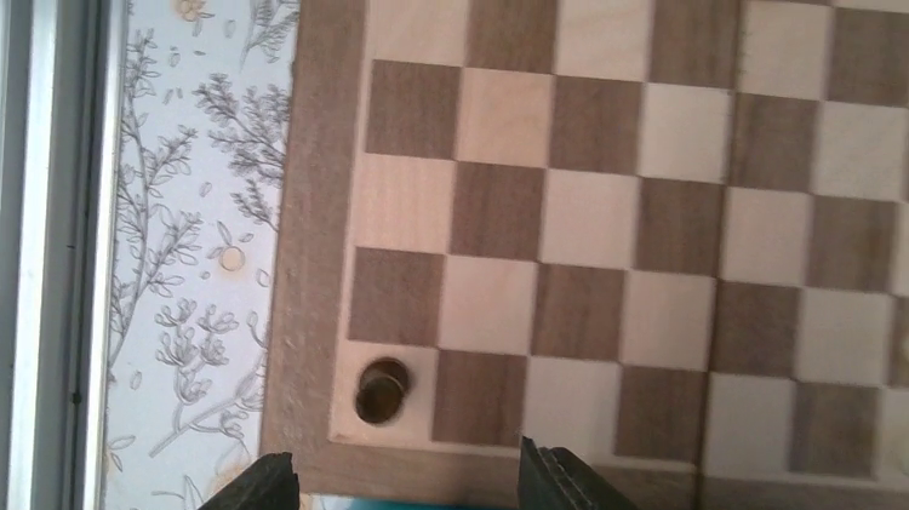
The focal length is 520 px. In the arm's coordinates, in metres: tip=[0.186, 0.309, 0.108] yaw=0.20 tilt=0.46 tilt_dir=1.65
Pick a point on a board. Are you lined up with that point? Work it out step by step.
Board: pixel (601, 211)
Spot straight below the gripper: (409, 402)
Gap right in the image ≈ 0.063 m
Gap up in the image ≈ 0.062 m
Image right, in the arm's axes = (cos(yaw), sin(yaw)) = (cos(0.20), sin(0.20)) = (0.980, 0.199)
Image up, in the arm's axes = (-sin(yaw), cos(yaw)) = (-0.199, 0.980)
Move = gap right × image right + gap up × image up = 0.063 × (0.980, 0.199) + 0.062 × (-0.199, 0.980) = (0.049, 0.073) m
New position = tip + move = (0.186, 0.309) + (0.049, 0.073) = (0.235, 0.382) m
Length of the move = √(0.049² + 0.073²) = 0.088 m
Lined up (within 0.02 m)? 0.088 ≥ 0.02, so no
